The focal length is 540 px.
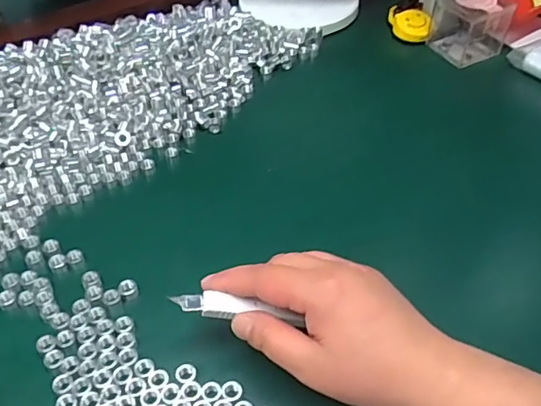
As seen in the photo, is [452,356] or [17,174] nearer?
[452,356]

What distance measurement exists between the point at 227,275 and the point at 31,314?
0.489ft

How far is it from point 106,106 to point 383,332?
1.072ft

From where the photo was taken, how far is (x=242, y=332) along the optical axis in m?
0.31

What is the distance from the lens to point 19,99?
461 mm

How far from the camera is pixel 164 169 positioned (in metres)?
0.47

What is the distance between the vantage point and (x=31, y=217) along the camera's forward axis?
1.359 ft

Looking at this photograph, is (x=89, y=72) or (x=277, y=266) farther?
(x=89, y=72)

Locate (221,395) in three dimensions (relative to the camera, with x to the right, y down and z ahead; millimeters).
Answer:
(-29, 113, 312)

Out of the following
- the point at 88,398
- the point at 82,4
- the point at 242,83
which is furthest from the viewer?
the point at 82,4

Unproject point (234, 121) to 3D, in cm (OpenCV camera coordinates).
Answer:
(-3.5, -7.7, 51.7)

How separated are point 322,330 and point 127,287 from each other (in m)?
0.15

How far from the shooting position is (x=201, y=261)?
498mm

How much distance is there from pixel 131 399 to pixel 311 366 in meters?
0.11

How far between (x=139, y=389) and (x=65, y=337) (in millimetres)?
64

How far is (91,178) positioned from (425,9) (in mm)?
418

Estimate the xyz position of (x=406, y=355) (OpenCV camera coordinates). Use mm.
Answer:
(69, 78, 273)

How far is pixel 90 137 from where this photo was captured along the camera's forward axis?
46.5cm

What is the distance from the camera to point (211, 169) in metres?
0.50

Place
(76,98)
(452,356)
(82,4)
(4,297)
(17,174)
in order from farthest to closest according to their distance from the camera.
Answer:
(82,4) → (76,98) → (17,174) → (4,297) → (452,356)

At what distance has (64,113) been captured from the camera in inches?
18.51

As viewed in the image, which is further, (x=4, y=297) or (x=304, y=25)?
(x=304, y=25)

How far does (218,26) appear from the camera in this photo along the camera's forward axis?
566mm
